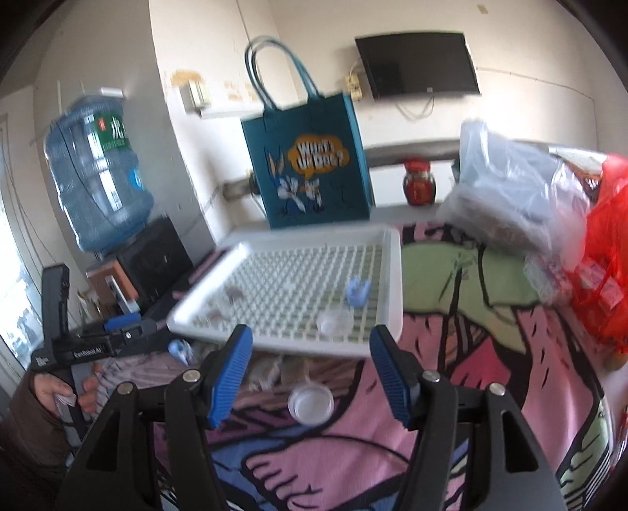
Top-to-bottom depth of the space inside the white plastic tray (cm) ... 2.7
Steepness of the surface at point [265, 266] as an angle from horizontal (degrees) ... 2
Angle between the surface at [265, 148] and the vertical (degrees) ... 0
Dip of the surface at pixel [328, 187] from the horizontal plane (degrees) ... 82
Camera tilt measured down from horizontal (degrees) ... 28
